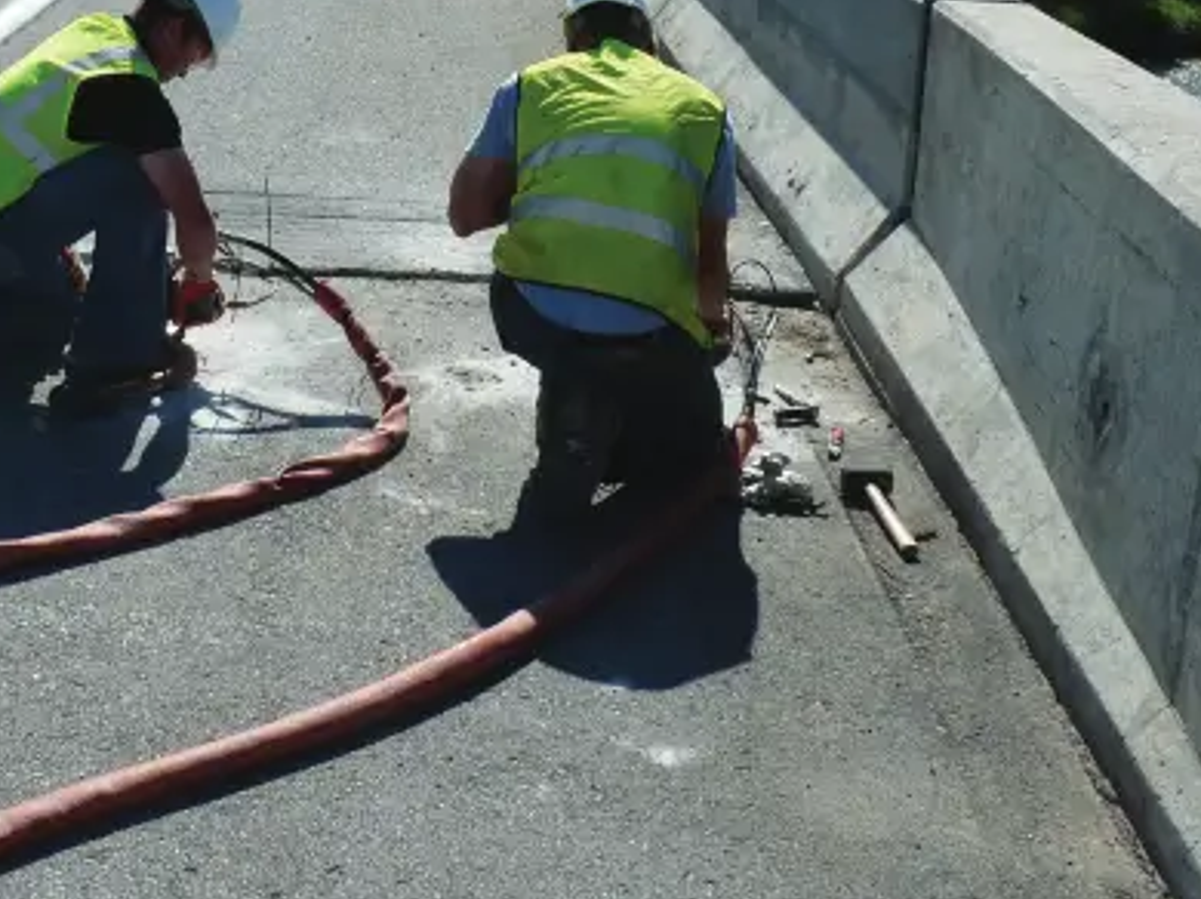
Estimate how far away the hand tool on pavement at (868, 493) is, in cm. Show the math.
Edge pixels: (827, 451), (920, 545)
Real size ≈ 30.4 cm
Size in the image = √((920 - 827)² + (545 - 451)²) = 132 px
Focal length ≈ 2260 px
Distance = focal length · real size / size in the image = 2260 · 30.4 / 132 = 520.5 cm
